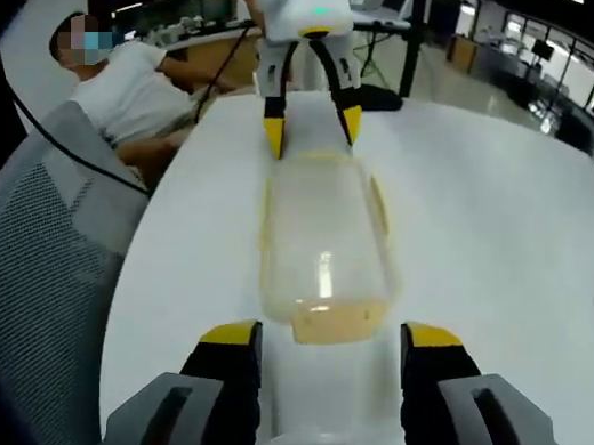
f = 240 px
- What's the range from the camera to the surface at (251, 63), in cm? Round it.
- around 142 cm
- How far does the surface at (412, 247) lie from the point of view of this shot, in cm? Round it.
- around 20 cm
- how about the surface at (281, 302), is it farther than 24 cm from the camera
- no
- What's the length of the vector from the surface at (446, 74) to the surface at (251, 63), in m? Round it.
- around 3.34 m
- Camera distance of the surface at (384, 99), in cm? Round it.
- around 35 cm
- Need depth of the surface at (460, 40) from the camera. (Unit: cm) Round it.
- around 274 cm
